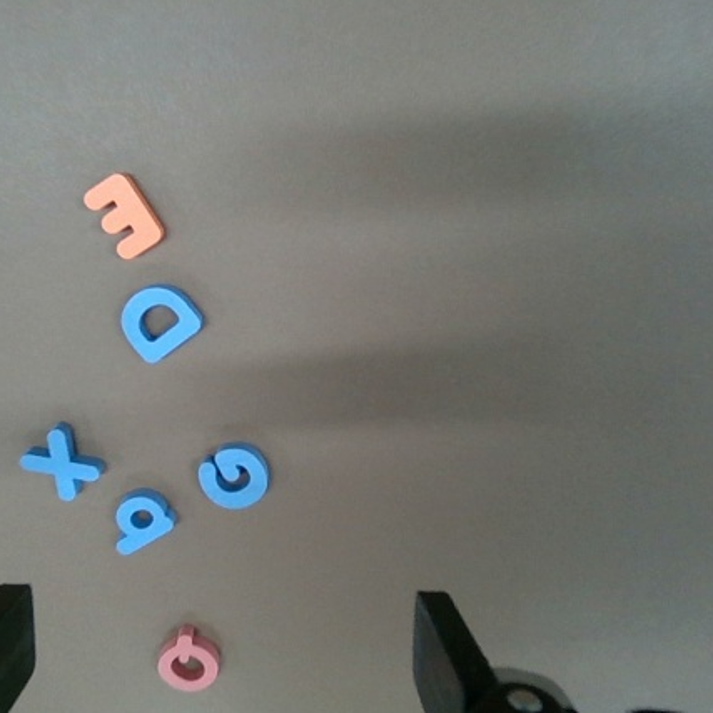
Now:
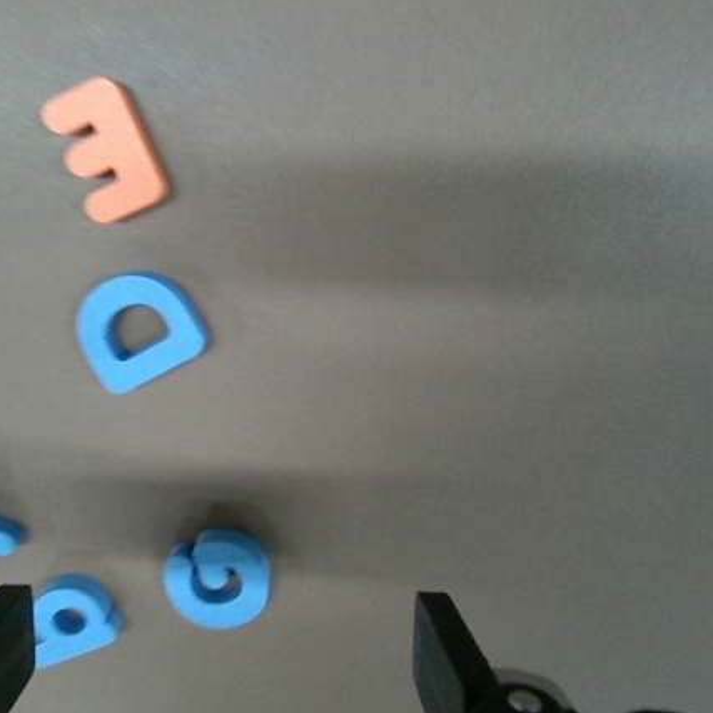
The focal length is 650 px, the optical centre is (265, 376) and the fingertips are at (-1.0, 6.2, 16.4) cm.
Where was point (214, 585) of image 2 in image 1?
[232, 479]
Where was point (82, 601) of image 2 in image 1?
[148, 504]
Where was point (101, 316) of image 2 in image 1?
[134, 315]
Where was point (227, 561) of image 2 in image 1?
[238, 461]
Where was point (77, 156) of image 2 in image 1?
[107, 220]
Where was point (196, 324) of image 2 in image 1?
[195, 312]
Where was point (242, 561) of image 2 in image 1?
[248, 460]
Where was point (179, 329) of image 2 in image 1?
[185, 316]
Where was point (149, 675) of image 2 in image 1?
[199, 550]
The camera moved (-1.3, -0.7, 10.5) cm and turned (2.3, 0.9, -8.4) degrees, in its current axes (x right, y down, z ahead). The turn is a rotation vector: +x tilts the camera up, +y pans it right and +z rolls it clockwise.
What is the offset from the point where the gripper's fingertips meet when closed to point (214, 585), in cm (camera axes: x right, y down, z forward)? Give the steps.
Same point in image 1: (232, 479)
Lens distortion: small
With the camera's turn undone = (232, 479) rotated by (-2.3, -0.9, 8.4) degrees = (205, 499)
Parallax in y = 499 - 585 = -86 px
Pixels from centre = 499 - 376 = 123 px
Depth = (focal length · move down - pixels from centre · move ahead) / parallax = (650 · (-0.7) - 123 · 10.5) / (-86) = (-455 - 1291.5) / (-86) = -1746.5 / (-86) = 20.3 cm
Right of the camera = (x - centre x) · depth / focal length = (214 - 265) · 20.3 / 650 = -1.6 cm
Down from the camera = (y - centre y) · depth / focal length = (585 - 376) · 20.3 / 650 = 6.5 cm
From the fingertips = (right, down, depth) - fingertips = (-1.6, 6.5, 20.3) - (-1.0, 6.2, 16.4) = (-0.6, 0.3, 3.9) cm
Is that point where the fingertips would close? no
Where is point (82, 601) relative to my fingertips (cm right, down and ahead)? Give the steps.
Same point in image 1: (148, 504)
Lens distortion: small
With the camera's turn undone = (148, 504) rotated by (-2.3, -0.9, 8.4) degrees = (117, 512)
Parallax in y = 512 - 601 = -89 px
Pixels from centre = 512 - 376 = 136 px
Depth = (focal length · move down - pixels from centre · move ahead) / parallax = (650 · (-0.7) - 136 · 10.5) / (-89) = (-455 - 1428) / (-89) = -1883 / (-89) = 21.2 cm
Right of the camera = (x - centre x) · depth / focal length = (82 - 265) · 21.2 / 650 = -6.0 cm
Down from the camera = (y - centre y) · depth / focal length = (601 - 376) · 21.2 / 650 = 7.3 cm
From the fingertips = (right, down, depth) - fingertips = (-6.0, 7.3, 21.2) - (-1.0, 6.2, 16.4) = (-5.0, 1.1, 4.8) cm
Is that point where the fingertips would close? no
